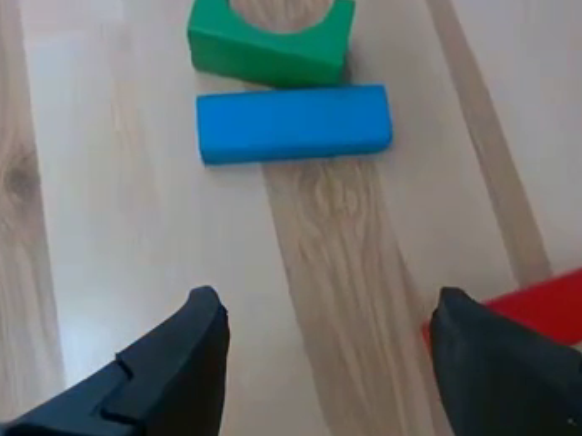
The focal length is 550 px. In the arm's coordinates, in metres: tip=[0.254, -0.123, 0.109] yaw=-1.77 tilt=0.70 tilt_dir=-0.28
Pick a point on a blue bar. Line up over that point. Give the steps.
Blue bar: at (292, 121)
Spot straight below the gripper: (289, 365)
Gap right in the image ≈ 0.000 m
Gap up in the image ≈ 0.089 m
Image right, in the arm's axes = (cos(yaw), sin(yaw)) = (cos(-1.77), sin(-1.77)) = (-0.198, -0.980)
Image up, in the arm's axes = (-sin(yaw), cos(yaw)) = (0.980, -0.198)
Move = gap right × image right + gap up × image up = 0.000 × (-0.198, -0.980) + 0.089 × (0.980, -0.198) = (0.087, -0.018) m
New position = tip + move = (0.254, -0.123) + (0.087, -0.018) = (0.341, -0.141) m
Length of the move = √(0.087² + (-0.018)²) = 0.089 m
Already lined up (within 0.02 m)? 0.089 ≥ 0.02, so no
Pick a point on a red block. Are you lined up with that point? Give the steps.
Red block: at (557, 302)
Spot straight below the gripper: (289, 365)
Gap right in the image ≈ 0.099 m
Gap up in the image ≈ 0.021 m
Image right, in the arm's axes = (cos(yaw), sin(yaw)) = (cos(-1.77), sin(-1.77)) = (-0.198, -0.980)
Image up, in the arm's axes = (-sin(yaw), cos(yaw)) = (0.980, -0.198)
Move = gap right × image right + gap up × image up = 0.099 × (-0.198, -0.980) + 0.021 × (0.980, -0.198) = (0.001, -0.101) m
New position = tip + move = (0.254, -0.123) + (0.001, -0.101) = (0.255, -0.224) m
Length of the move = √(0.001² + (-0.101)²) = 0.101 m
Lined up (within 0.02 m)? 0.101 ≥ 0.02, so no
